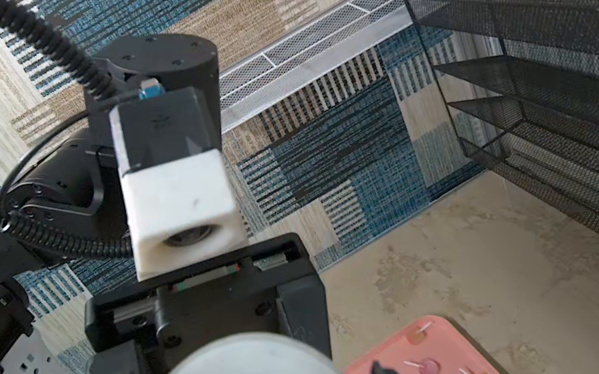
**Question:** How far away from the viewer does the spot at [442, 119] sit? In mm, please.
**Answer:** 857 millimeters

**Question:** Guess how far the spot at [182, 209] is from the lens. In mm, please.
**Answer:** 122 millimeters

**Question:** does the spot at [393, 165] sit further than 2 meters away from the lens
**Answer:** no

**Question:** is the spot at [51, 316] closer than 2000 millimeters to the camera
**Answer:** yes

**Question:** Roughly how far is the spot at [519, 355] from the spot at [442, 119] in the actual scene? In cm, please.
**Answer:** 43 centimeters

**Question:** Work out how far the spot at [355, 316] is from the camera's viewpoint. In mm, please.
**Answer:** 716 millimeters

